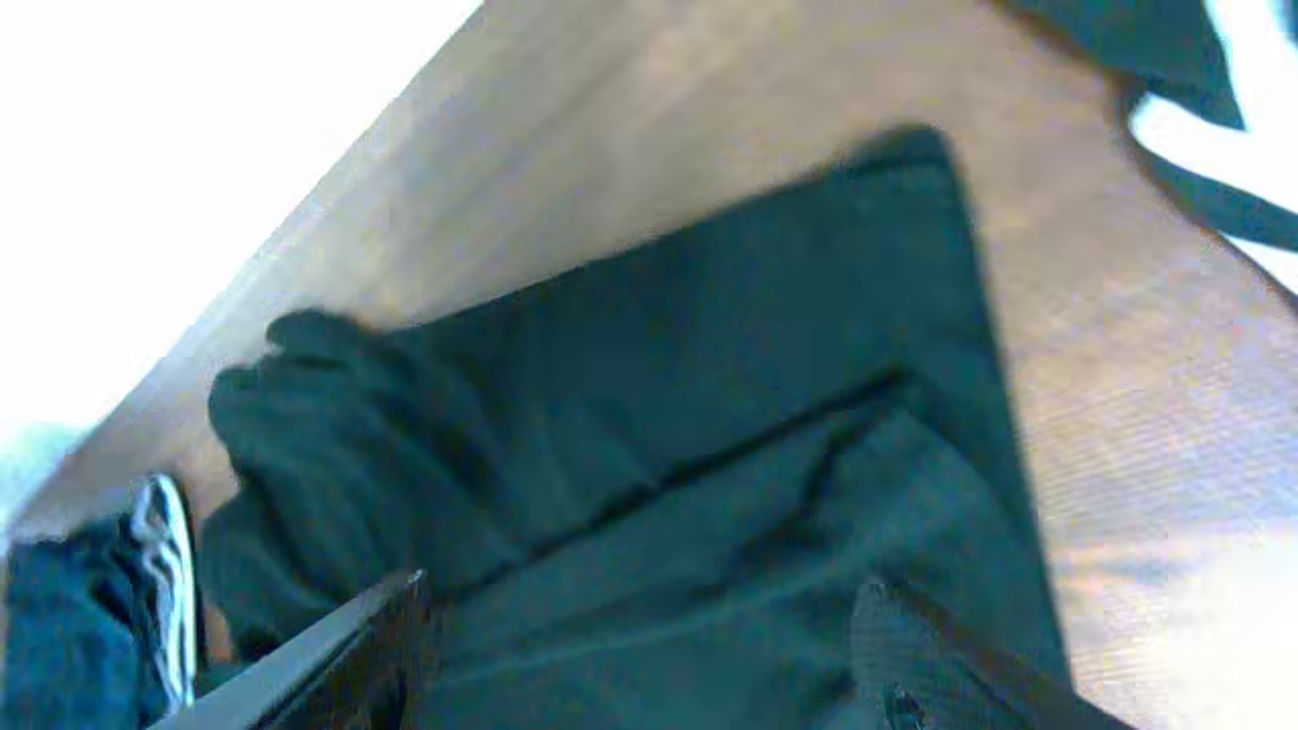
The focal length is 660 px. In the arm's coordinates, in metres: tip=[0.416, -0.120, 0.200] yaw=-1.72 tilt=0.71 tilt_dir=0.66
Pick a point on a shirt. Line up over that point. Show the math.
Shirt: at (670, 386)
Spot straight below the gripper: (909, 466)
Error right in the image ≈ -0.114 m
Error up in the image ≈ 0.032 m
Image right, in the arm's axes = (cos(yaw), sin(yaw)) = (cos(-1.72), sin(-1.72)) = (-0.149, -0.989)
Image up, in the arm's axes = (-sin(yaw), cos(yaw)) = (0.989, -0.149)
Move = error right × image right + error up × image up = -0.114 × (-0.149, -0.989) + 0.032 × (0.989, -0.149) = (0.049, 0.108) m
New position = tip + move = (0.416, -0.120) + (0.049, 0.108) = (0.465, -0.012) m
Length of the move = √(0.049² + 0.108²) = 0.119 m
Lined up to begin with (within 0.02 m)? 0.119 ≥ 0.02, so no
